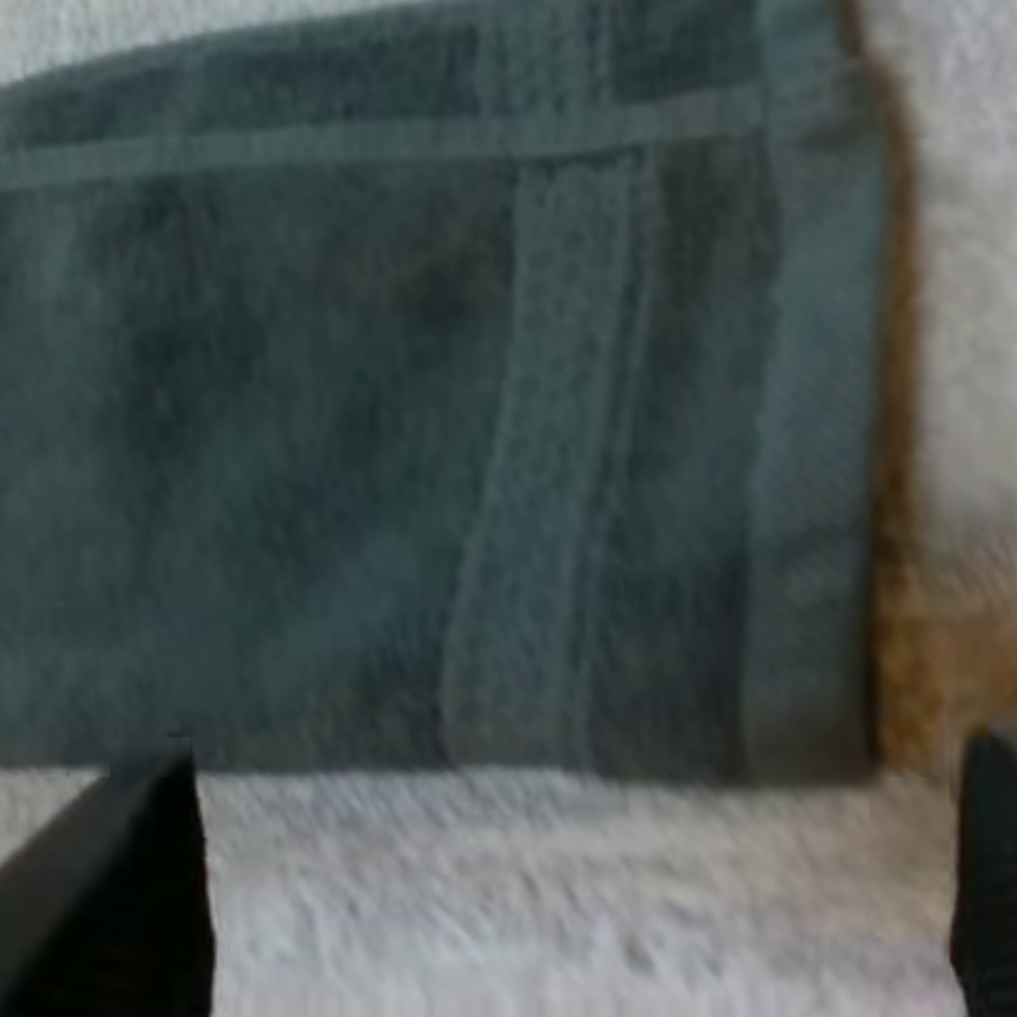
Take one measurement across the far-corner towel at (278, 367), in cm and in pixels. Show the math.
Actual span: about 14.9 cm
Edges: (269, 767), (286, 25)
Apparent span = sqrt((286 - 269)^2 + (767 - 25)^2) = 742 px
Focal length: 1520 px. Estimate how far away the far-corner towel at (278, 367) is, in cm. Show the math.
Distance = focal length * actual span / apparent span = 1520 * 14.9 / 742 = 30.5 cm
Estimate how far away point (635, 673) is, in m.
0.25
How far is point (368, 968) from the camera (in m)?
0.27
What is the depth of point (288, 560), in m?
0.29
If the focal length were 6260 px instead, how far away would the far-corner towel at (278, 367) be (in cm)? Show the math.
Distance = focal length * actual span / apparent span = 6260 * 14.9 / 742 = 125.7 cm
